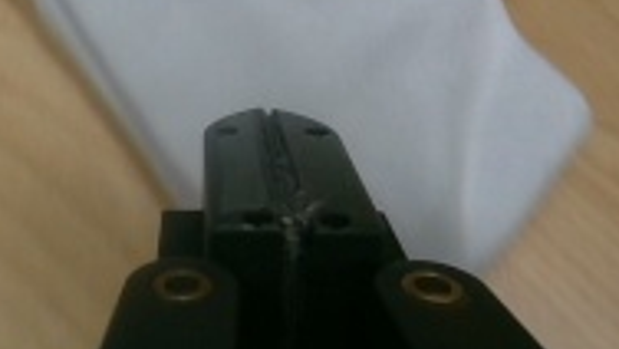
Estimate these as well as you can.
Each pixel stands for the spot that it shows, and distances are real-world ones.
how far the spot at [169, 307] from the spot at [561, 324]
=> 0.110 m
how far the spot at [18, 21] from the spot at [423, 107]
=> 0.083 m
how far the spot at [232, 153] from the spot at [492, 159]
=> 0.069 m
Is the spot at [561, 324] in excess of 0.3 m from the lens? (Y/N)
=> N
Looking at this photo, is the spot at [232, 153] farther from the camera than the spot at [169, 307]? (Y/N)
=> Y
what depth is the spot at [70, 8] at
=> 0.138 m
